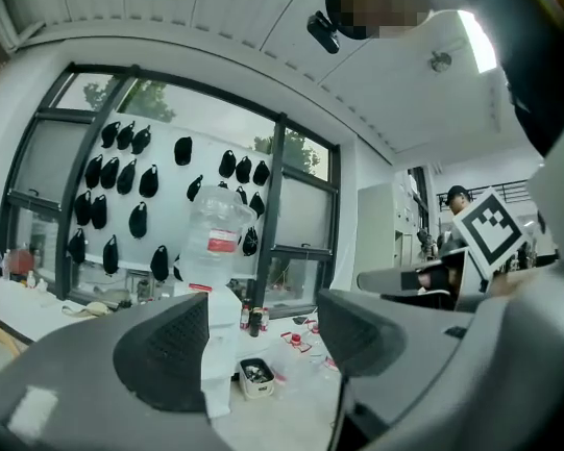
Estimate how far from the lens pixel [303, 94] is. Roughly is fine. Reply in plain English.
Somewhere near 4 ft.
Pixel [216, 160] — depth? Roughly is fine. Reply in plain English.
About 4 ft from the camera.
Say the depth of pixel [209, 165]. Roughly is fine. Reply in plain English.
Roughly 4 ft.
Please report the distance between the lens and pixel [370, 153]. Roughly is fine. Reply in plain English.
Roughly 7 ft from the viewpoint.
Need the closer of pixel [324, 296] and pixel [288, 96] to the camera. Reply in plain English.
Pixel [324, 296] is closer.
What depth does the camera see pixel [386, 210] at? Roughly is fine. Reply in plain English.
Estimated at 5 ft.
